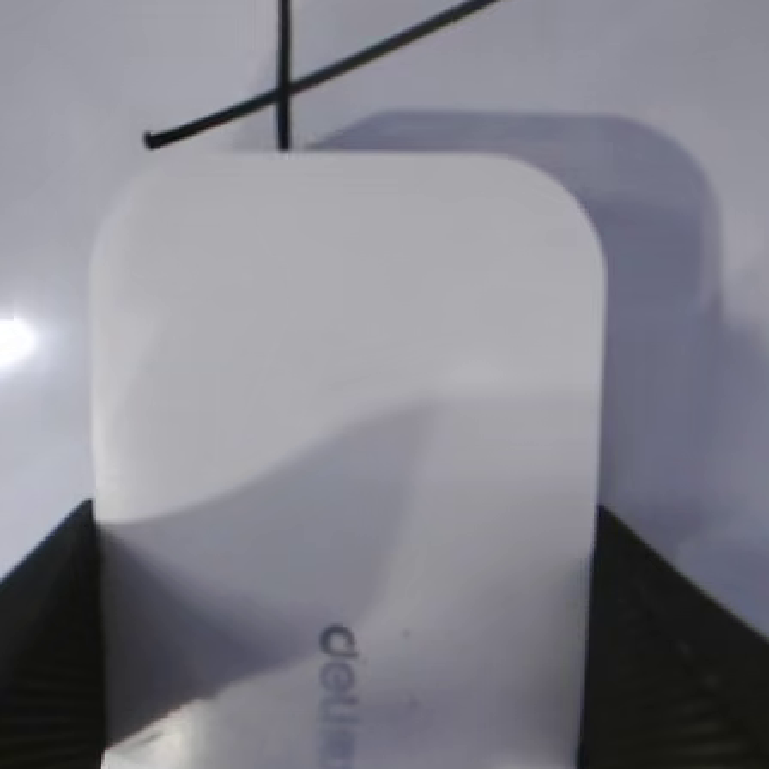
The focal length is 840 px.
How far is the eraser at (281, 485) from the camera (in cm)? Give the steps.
Real size: about 6.1 cm
Edge pixels: (95, 485), (596, 485)
Size in the image = 596 - 95 = 501 px
Depth = focal length * real size / size in the image = 840 * 6.1 / 501 = 10.2 cm
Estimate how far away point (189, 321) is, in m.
0.100
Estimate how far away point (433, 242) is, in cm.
9.8
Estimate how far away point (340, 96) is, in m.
0.130
